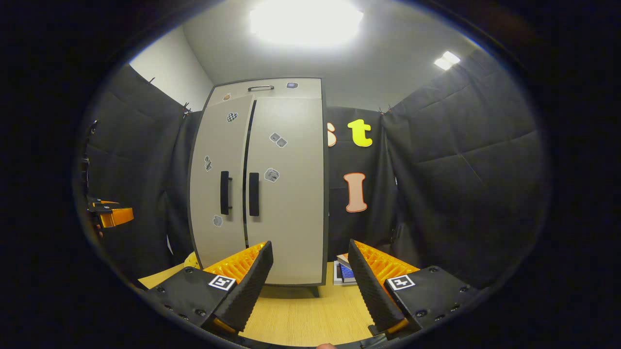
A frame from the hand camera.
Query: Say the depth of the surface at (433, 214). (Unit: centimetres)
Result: 63.0
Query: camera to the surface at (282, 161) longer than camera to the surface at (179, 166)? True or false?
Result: false
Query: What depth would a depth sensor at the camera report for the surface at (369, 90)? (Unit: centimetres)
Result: 141.2
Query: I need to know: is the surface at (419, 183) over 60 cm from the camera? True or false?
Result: true
